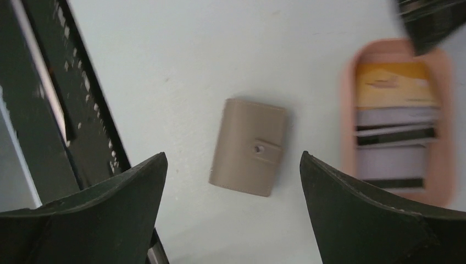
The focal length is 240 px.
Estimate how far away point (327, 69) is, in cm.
28.9
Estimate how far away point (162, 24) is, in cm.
30.8
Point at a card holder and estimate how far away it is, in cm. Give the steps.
Position in the image: (248, 146)
Endpoints: (241, 191), (260, 102)
Size in the image = sqrt((260 - 241)**2 + (191 - 102)**2) = 91 px
Real size ~ 10.3 cm
Distance = focal length * real size / size in the image = 240 * 10.3 / 91 = 27.2 cm
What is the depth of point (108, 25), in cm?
31.5
